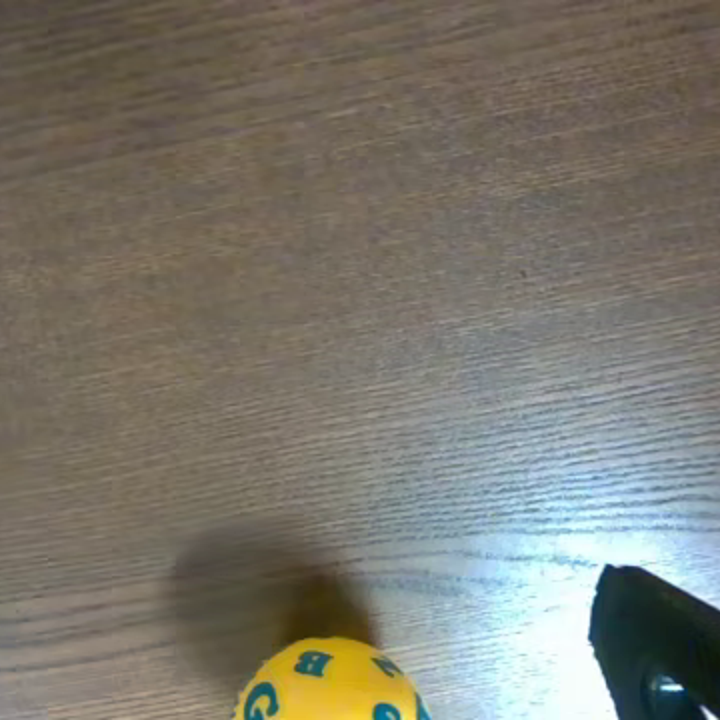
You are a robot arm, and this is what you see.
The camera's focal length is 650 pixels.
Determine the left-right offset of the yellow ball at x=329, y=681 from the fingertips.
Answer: 0.9 cm right
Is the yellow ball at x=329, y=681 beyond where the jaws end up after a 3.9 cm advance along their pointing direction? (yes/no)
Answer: yes
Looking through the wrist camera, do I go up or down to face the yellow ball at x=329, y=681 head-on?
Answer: down
